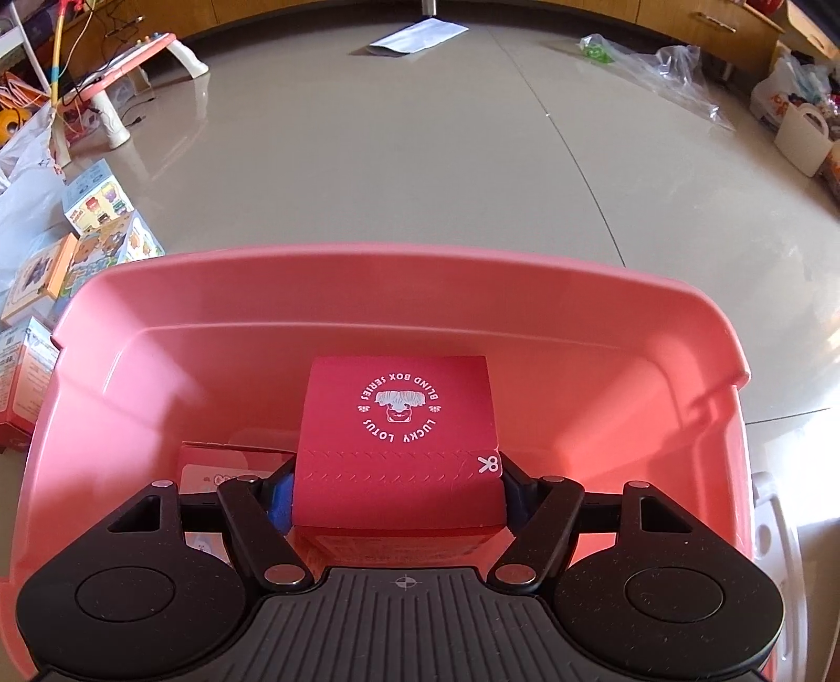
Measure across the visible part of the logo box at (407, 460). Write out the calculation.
Real size ~ 6.0 cm
Endpoints: (296, 460), (500, 460)
Apparent size = 500 - 296 = 204 px
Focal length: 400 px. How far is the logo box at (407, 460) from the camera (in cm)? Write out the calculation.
Depth = focal length * real size / apparent size = 400 * 6.0 / 204 = 11.8 cm
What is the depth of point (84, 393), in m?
0.132
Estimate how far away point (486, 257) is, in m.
0.117
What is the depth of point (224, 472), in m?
0.177
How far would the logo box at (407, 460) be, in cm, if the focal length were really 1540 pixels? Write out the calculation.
Depth = focal length * real size / apparent size = 1540 * 6.0 / 204 = 45.3 cm
